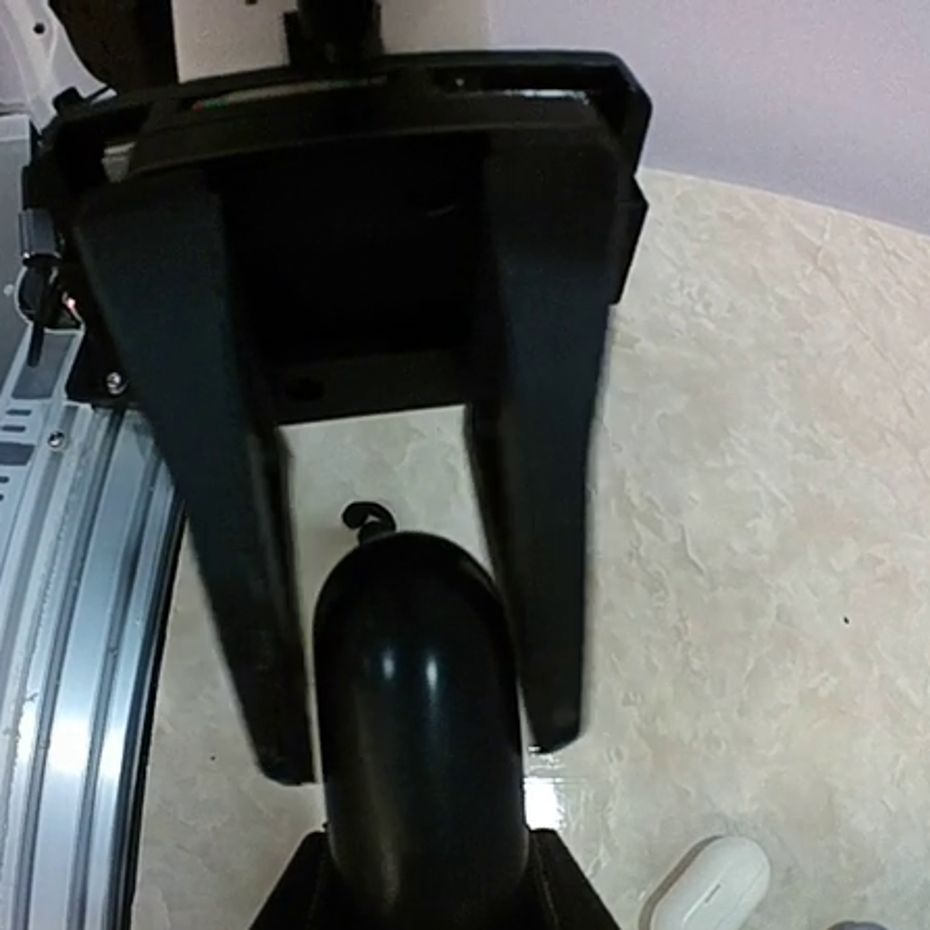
> To move the closed white case at pixel [708, 899] off the picture by the shortest route, should it be slid right or left?
right
> To set a sponge in the same half of the image as the part of the closed white case at pixel [708, 899], should the robot put it in the right or left half?
right
